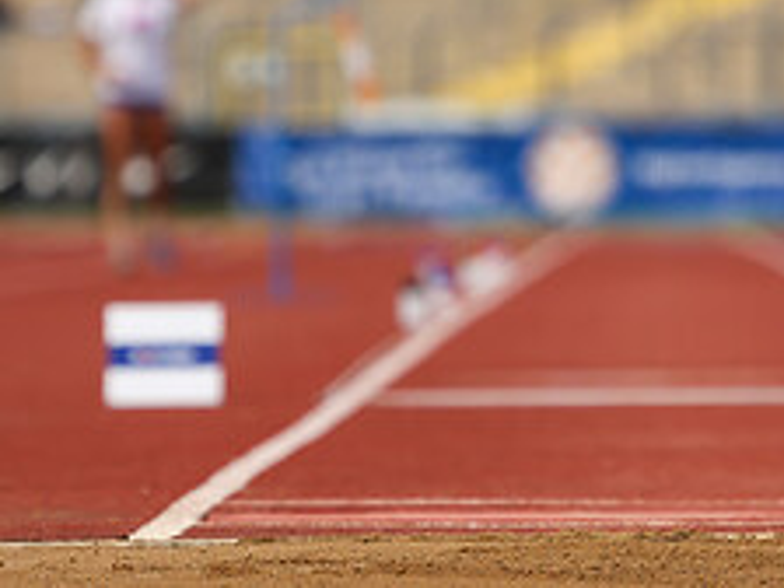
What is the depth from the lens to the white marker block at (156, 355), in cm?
1562.5
